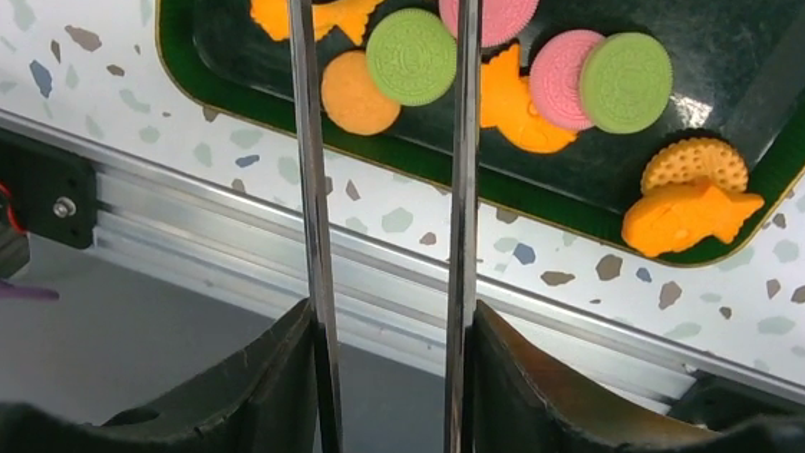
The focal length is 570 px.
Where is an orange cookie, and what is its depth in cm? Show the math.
Location: (353, 101)
Edges: (332, 62), (379, 133)
Span in the image = √((379 - 332)² + (133 - 62)²) = 85 px
Real span ≈ 4.2 cm
Depth = focal length · real span / span in the image = 570 · 4.2 / 85 = 28.2 cm
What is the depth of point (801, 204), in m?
0.290
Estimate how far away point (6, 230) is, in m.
0.401
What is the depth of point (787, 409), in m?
0.355
